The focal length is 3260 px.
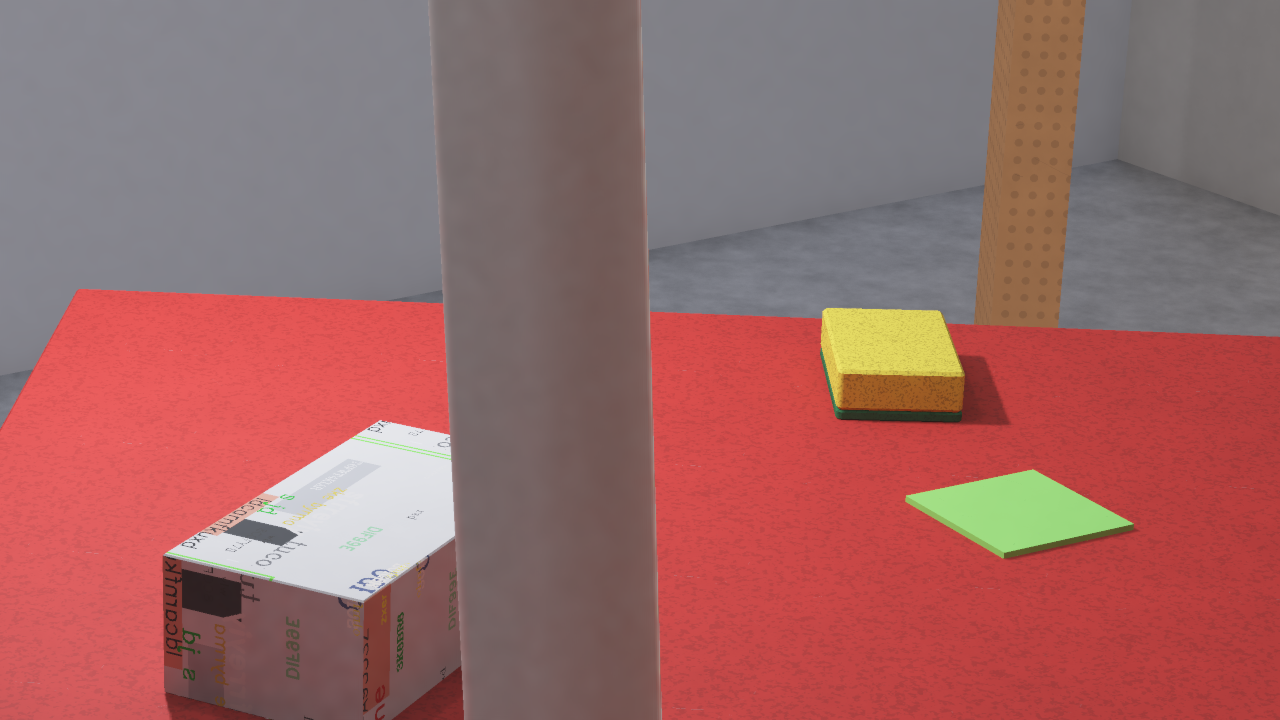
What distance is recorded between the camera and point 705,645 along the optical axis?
5.246ft

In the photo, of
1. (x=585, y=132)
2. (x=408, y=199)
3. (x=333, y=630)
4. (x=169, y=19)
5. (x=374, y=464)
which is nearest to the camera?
(x=585, y=132)

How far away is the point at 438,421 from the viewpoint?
1873mm

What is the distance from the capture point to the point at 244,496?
69.15 inches

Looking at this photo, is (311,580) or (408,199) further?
(408,199)

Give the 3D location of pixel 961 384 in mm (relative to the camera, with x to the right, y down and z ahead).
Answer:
(187, 14, 1895)

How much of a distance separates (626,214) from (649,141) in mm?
3965

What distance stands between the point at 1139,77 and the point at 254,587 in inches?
163.04

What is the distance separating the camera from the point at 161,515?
1727 millimetres

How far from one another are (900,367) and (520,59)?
1.00 meters

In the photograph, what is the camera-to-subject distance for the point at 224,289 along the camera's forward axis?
452.0 centimetres

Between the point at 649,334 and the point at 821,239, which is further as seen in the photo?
the point at 821,239

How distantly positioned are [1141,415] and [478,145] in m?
1.06

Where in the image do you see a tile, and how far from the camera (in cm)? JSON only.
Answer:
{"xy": [1019, 513], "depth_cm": 176.6}

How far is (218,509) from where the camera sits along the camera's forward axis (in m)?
1.74

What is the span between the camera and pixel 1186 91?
17.642 feet

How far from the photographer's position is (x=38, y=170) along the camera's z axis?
4288 mm

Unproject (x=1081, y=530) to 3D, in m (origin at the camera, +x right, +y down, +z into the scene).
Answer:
(0.236, 0.091, 1.746)
